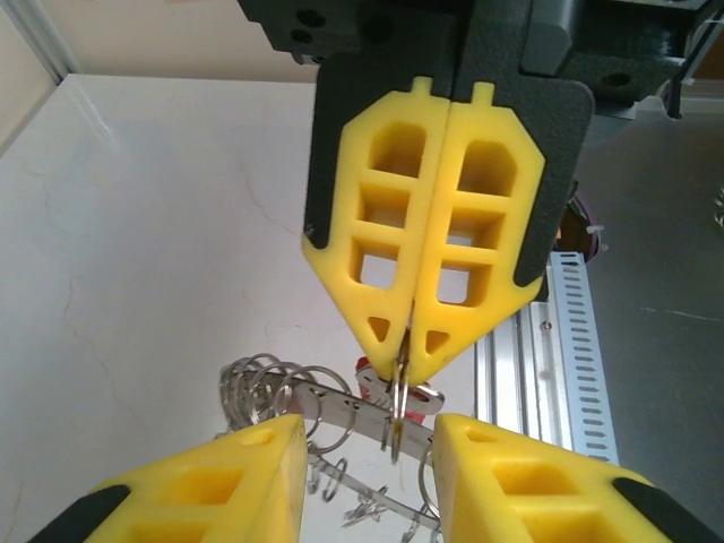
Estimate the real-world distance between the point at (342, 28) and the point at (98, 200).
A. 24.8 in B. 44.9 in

A. 24.8 in

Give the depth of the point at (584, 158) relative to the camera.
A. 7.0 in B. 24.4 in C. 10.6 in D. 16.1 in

B. 24.4 in

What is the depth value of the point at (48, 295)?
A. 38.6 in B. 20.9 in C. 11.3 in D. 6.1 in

B. 20.9 in

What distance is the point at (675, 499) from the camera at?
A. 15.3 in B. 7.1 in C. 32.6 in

A. 15.3 in

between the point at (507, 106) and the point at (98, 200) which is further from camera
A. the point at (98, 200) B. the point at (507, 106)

A. the point at (98, 200)

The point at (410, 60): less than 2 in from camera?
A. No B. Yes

A. No

